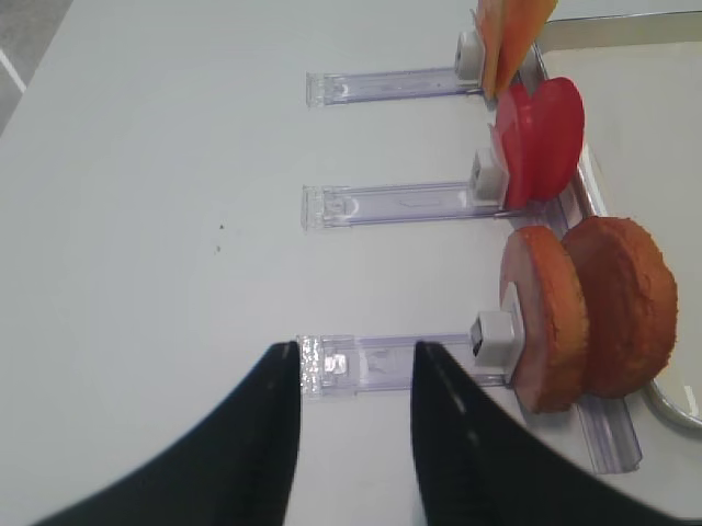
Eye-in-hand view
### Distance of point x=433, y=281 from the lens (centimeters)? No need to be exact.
36 centimeters

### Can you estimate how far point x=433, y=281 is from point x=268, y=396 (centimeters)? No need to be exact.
28 centimeters

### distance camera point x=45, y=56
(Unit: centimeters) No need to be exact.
56 centimeters

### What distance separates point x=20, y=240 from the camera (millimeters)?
412 millimeters

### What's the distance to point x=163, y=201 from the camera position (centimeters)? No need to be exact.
42 centimeters

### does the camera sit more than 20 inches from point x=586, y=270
no

